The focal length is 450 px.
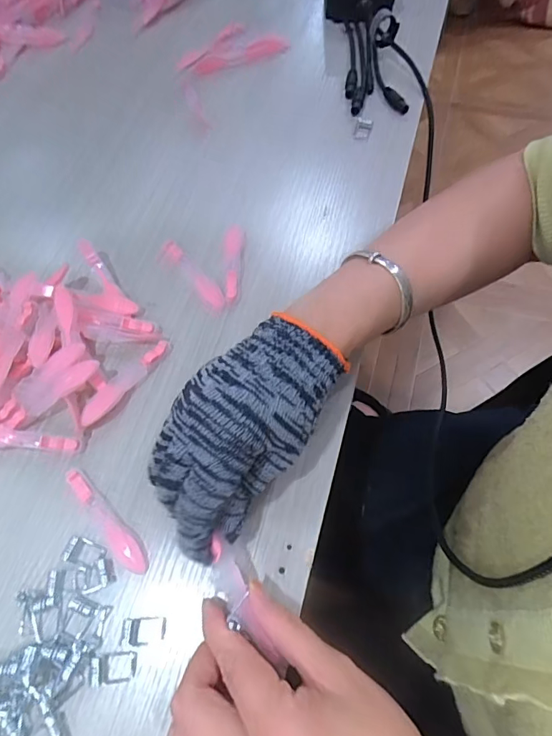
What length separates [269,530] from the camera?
0.273 meters

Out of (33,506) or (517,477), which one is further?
(33,506)

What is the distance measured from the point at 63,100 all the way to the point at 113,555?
493mm

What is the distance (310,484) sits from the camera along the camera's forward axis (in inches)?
11.15

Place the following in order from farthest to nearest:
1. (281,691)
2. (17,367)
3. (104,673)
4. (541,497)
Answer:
(17,367) > (104,673) > (541,497) > (281,691)

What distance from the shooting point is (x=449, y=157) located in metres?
1.536

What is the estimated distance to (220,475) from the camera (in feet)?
0.736

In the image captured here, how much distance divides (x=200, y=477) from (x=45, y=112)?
19.89 inches

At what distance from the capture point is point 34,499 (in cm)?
28.9

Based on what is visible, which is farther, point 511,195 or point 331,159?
point 331,159

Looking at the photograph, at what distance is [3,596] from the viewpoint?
0.267 m

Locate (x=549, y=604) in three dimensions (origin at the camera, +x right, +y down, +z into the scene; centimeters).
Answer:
(12.3, 10.6, 20.3)

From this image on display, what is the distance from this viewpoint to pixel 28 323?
1.066 ft

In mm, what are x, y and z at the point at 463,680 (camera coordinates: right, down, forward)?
(110, 184, 267)

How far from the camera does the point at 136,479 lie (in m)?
0.290

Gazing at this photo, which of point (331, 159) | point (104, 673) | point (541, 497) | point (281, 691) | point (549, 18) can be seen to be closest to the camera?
point (281, 691)

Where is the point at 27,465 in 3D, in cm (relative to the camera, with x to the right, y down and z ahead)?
(-16.3, 6.4, 29.7)

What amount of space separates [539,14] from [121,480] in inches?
96.87

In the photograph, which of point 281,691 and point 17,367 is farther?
point 17,367

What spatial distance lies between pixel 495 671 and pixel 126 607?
19.9 centimetres

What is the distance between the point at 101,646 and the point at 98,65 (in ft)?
1.784

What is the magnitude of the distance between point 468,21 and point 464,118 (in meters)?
0.609

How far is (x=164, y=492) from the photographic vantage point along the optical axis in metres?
0.242
